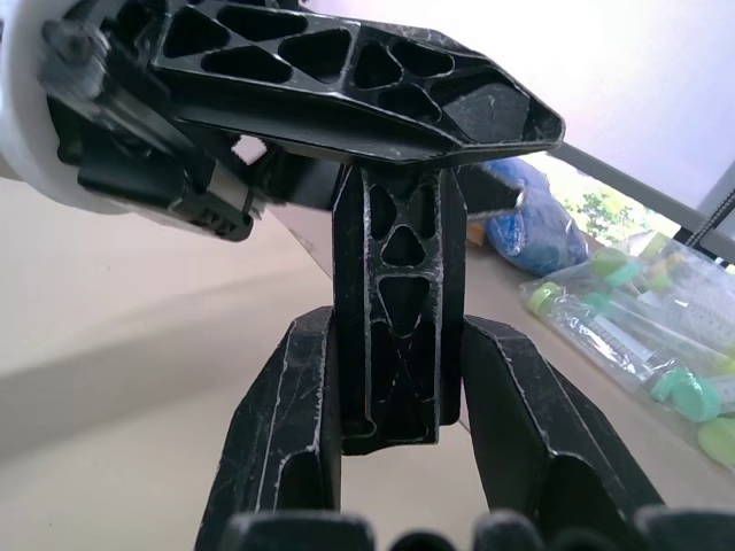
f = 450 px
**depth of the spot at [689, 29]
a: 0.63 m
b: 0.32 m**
a: 0.63 m

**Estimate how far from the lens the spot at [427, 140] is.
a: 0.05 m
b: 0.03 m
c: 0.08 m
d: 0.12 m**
c: 0.08 m

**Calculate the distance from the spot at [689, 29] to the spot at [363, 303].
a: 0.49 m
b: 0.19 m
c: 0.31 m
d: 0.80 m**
d: 0.80 m

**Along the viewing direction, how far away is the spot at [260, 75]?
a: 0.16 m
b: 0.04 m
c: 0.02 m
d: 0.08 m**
d: 0.08 m

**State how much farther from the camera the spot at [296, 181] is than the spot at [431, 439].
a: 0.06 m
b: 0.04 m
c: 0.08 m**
b: 0.04 m

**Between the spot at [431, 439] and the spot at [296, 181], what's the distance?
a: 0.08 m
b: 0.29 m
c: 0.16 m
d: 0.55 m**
a: 0.08 m

